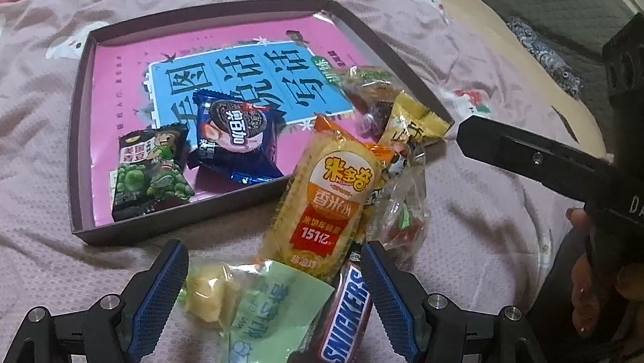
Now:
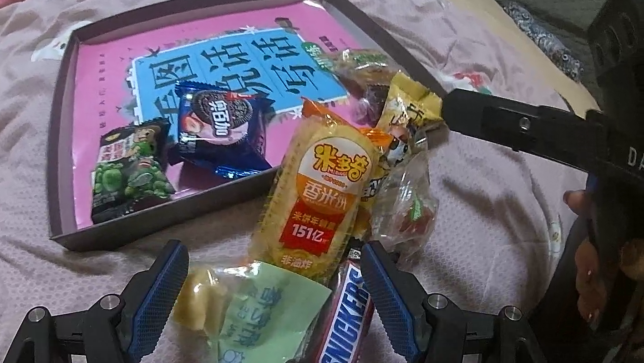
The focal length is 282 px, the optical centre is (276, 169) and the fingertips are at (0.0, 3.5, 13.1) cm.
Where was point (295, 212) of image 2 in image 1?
[305, 216]
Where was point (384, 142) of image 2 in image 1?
[386, 156]
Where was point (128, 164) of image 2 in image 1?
[151, 166]
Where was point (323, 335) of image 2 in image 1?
[325, 329]
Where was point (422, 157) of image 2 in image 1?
[416, 171]
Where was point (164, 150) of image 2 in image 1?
[182, 154]
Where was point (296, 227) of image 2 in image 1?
[305, 230]
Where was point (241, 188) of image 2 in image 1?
[255, 193]
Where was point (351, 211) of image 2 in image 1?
[354, 218]
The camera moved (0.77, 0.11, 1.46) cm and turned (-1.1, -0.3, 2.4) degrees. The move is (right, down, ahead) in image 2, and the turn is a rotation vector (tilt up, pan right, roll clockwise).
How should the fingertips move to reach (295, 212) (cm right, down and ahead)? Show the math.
Match in image 1: (305, 216)
Lens distortion: small
Without the rotation = (305, 216) rotated by (1.1, 0.3, -2.4) degrees = (308, 209)
Shift in x = 308 - 295 = 13 px
Pixels from centre = 308 - 276 = 32 px
Depth = (focal length * move right - pixels from centre * move ahead) / shift = (282 * 0.77 - 32 * 1.46) / 13 = (217.14 - 46.72) / 13 = 170.42 / 13 = 13.1 cm
Right of the camera = (x - centre x) * depth / focal length = (295 - 276) * 13.1 / 282 = 0.9 cm
Down from the camera = (y - centre y) * depth / focal length = (212 - 169) * 13.1 / 282 = 2.0 cm
From the fingertips = (right, down, depth) - fingertips = (0.9, 2.0, 13.1) - (0.0, 3.5, 13.1) = (0.9, -1.5, 0.0) cm
If I closed now, would that point be between the fingertips? maybe
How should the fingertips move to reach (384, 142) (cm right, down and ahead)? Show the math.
Match in image 1: (386, 156)
Lens distortion: small
Without the rotation = (386, 156) rotated by (1.1, 0.3, -2.4) degrees = (387, 146)
Shift in y = 146 - 142 = 4 px, too small to triangulate
Depth ~ 13.5 cm
Right of the camera ~ 5.4 cm
Down from the camera ~ -1.4 cm
From the fingertips = (right, down, depth) - fingertips = (5.4, -1.4, 13.5) - (0.0, 3.5, 13.1) = (5.4, -4.9, 0.4) cm
If I closed now, would that point be between the fingertips? no
